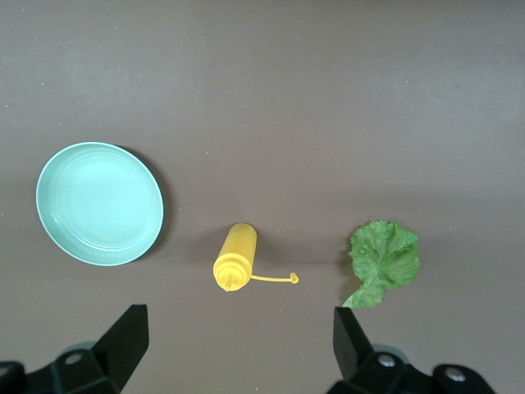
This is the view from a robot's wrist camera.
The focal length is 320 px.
[INFO] the mint-green plate breadth: 19 cm
[INFO] farther from viewpoint the lettuce vs the yellow squeeze bottle: the lettuce
[INFO] the yellow squeeze bottle @ (x=234, y=263) distance from the lettuce @ (x=383, y=254): 27 cm
